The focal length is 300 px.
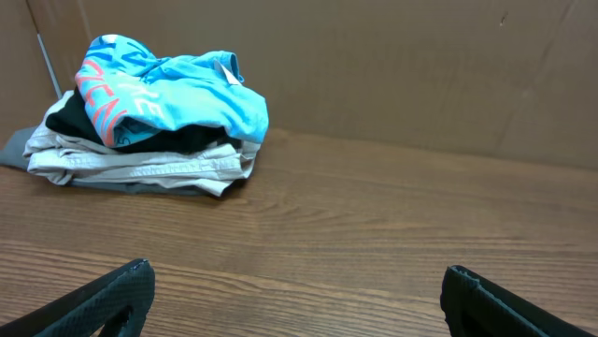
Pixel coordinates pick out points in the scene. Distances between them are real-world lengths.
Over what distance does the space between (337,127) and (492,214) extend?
30.8 cm

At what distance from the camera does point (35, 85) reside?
585 millimetres

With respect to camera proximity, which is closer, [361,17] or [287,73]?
[361,17]

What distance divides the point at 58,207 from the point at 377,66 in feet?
1.697

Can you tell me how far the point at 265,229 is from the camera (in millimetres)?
359

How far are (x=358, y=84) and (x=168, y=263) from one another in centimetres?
43.5

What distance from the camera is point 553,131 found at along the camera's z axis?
59.5 centimetres

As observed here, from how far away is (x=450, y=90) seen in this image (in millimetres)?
560

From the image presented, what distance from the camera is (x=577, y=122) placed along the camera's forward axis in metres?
0.582

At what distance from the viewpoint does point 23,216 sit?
0.330m

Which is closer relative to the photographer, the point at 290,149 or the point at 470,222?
the point at 470,222

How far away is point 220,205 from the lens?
0.388 meters

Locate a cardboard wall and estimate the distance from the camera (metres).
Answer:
(421,65), 0.539 metres

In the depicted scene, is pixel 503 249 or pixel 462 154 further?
pixel 462 154

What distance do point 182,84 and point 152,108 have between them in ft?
0.232

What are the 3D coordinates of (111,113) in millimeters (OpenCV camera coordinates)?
(-200, -59, 319)

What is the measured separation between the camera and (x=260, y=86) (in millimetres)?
579

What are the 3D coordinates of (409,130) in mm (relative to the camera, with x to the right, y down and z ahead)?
(219, -78, 606)
